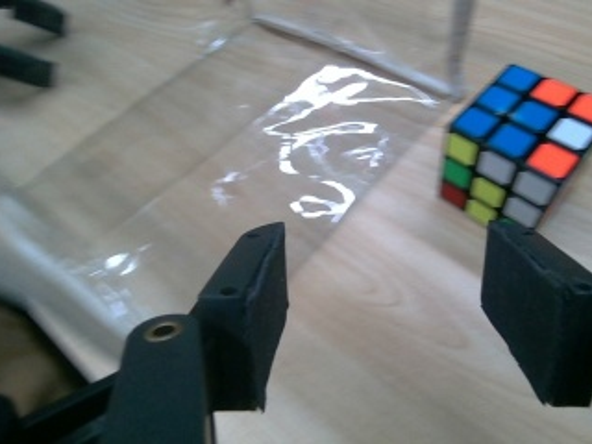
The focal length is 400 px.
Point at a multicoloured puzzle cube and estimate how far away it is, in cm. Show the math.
Pixel: (524, 134)
Opposite edges: (468, 213), (559, 82)
Apparent span = sqrt((559 - 468)^2 + (213 - 82)^2) = 160 px
Physical span ≈ 7.5 cm
Distance from the camera = focal length * physical span / apparent span = 400 * 7.5 / 160 = 18.8 cm
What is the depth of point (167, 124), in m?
0.289
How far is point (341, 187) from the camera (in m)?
0.242
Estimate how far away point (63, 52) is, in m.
0.356
